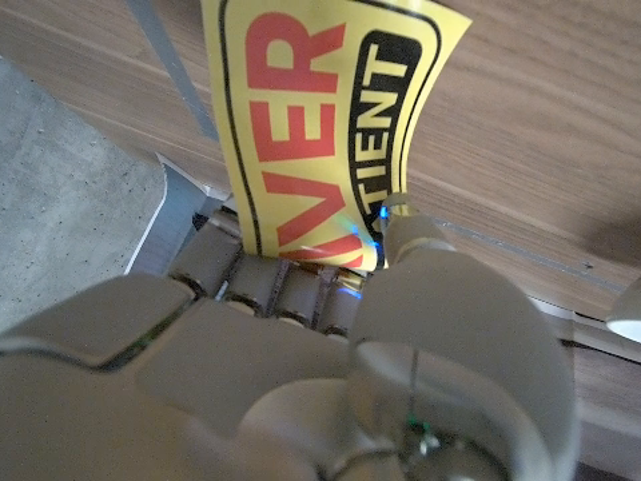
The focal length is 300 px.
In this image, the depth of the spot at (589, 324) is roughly 0.506 meters.
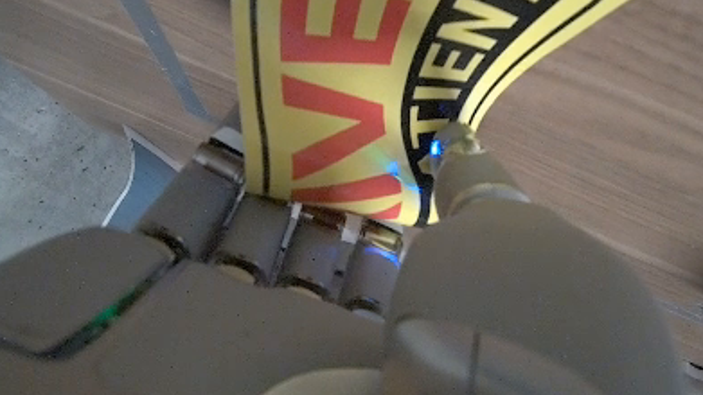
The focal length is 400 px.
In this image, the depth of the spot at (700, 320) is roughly 0.331 meters.
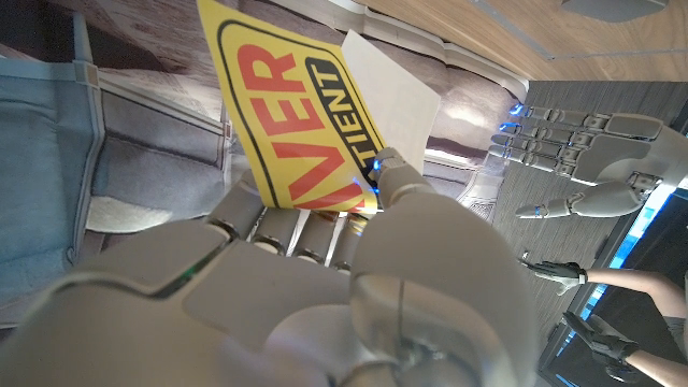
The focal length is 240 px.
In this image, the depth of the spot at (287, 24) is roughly 0.425 meters.
